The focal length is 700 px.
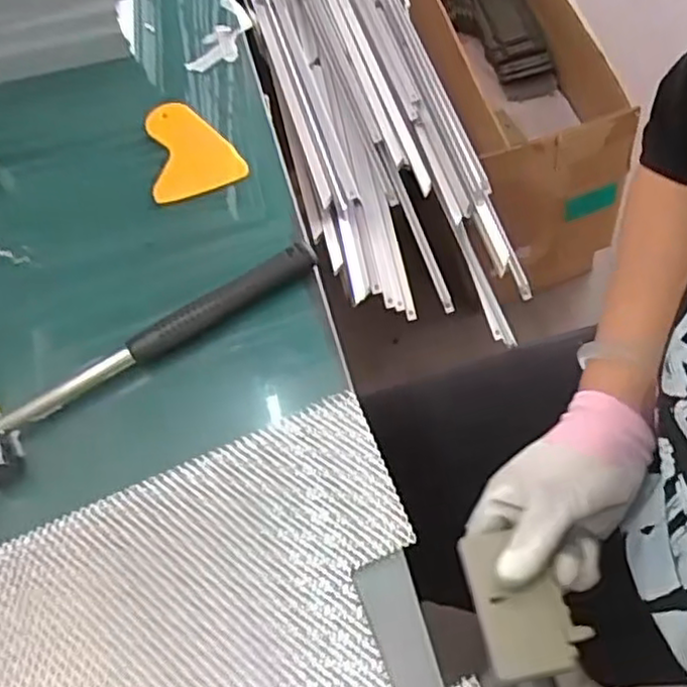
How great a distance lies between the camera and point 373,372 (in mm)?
1236

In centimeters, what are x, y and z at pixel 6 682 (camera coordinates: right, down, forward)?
(-17.5, 18.0, 40.8)

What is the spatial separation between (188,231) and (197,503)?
486 mm

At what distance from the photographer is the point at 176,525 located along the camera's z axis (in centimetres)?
42.6

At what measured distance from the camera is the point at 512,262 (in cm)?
70.1

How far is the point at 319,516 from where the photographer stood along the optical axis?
415mm

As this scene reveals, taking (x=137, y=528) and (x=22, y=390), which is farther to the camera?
(x=22, y=390)

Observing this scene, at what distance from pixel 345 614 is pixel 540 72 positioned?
982mm

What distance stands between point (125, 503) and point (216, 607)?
8.4 cm

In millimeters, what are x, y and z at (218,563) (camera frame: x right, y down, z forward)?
(-67, 124, 413)

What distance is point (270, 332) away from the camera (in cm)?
50.6

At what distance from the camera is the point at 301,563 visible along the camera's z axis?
405mm

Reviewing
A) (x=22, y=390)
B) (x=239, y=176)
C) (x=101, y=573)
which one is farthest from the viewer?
(x=22, y=390)

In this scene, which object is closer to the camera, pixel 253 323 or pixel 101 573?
pixel 101 573

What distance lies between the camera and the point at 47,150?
71.3 cm

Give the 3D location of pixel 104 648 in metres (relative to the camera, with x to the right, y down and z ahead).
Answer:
(-0.124, 0.163, 0.403)

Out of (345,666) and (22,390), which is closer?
(345,666)

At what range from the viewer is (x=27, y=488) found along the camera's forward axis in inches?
19.28

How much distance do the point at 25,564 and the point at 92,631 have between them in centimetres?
5.7

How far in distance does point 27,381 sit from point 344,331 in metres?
0.49

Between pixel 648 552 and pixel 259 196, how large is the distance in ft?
1.98

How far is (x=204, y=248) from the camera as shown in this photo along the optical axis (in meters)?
0.88

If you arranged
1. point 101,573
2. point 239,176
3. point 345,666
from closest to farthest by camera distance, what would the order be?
point 345,666, point 101,573, point 239,176
